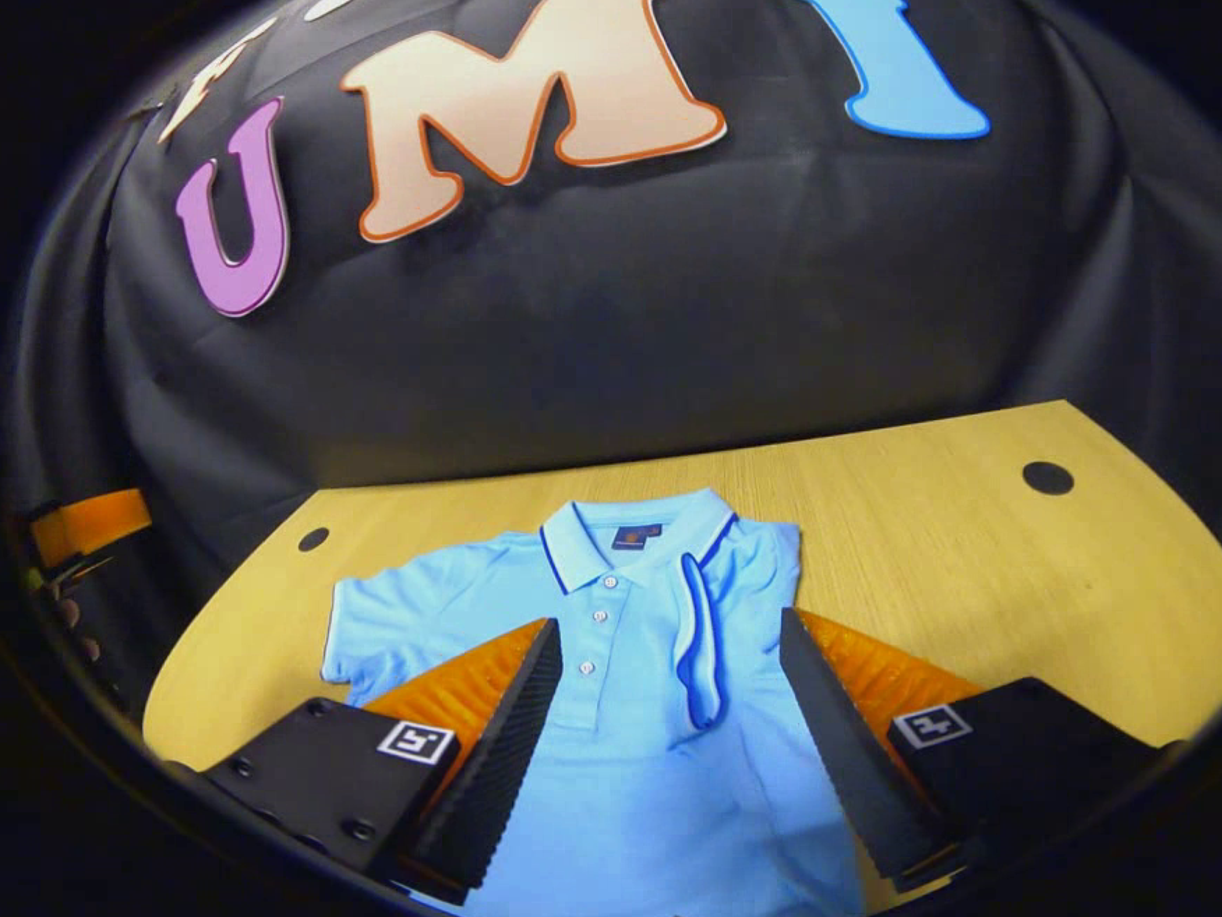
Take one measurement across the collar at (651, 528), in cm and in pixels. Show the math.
True size ≈ 16.8 cm
Endpoints: (545, 552), (732, 511)
Apparent size = √((732 − 545)² + (552 − 511)²) = 191 px
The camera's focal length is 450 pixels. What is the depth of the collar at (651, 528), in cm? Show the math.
Distance = focal length × true size ÷ apparent size = 450 × 16.8 ÷ 191 = 39.6 cm
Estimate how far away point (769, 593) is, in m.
0.281
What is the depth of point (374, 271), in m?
0.354
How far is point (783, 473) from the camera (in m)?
0.418
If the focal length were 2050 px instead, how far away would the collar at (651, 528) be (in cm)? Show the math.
Distance = focal length × true size ÷ apparent size = 2050 × 16.8 ÷ 191 = 180.3 cm
